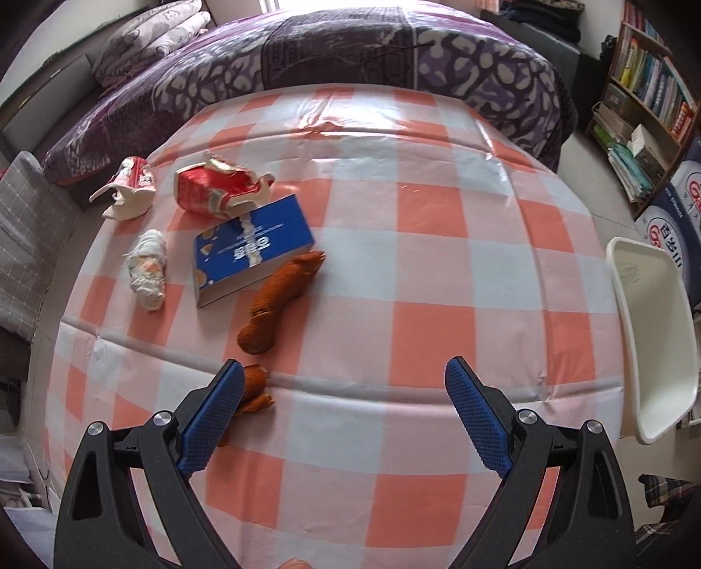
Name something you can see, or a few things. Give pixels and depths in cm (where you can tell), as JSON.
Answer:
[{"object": "brown scrap", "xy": [280, 301], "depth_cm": 17.0}, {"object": "white bin", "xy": [657, 342]}, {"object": "crumpled white wad", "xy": [146, 269], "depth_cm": 18.1}, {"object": "torn red carton", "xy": [215, 190], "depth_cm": 18.7}, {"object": "torn red-and-white cup", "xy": [129, 187], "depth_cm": 21.5}, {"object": "blue box", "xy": [252, 249], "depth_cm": 18.4}]

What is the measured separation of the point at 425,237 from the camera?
0.643 feet

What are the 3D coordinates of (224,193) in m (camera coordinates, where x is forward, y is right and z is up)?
(0.186, -0.094, 0.075)

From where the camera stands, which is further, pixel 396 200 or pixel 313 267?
pixel 396 200

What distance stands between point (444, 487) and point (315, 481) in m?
0.079

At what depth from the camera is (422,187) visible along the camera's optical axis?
21.7 centimetres

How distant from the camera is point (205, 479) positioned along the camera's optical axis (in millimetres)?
134

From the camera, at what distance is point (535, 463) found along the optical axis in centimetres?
4.8

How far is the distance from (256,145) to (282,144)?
32mm

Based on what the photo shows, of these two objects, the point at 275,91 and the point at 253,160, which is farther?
the point at 275,91

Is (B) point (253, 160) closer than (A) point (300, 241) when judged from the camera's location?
No

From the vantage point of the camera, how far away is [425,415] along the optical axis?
0.145 meters

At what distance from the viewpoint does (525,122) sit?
31.1 cm

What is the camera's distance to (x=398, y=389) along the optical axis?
15.3 cm

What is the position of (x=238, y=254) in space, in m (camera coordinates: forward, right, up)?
(0.184, -0.078, 0.025)

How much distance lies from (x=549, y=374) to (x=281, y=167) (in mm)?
290

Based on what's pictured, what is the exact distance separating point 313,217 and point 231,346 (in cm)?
11.9

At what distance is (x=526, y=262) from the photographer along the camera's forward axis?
0.179m
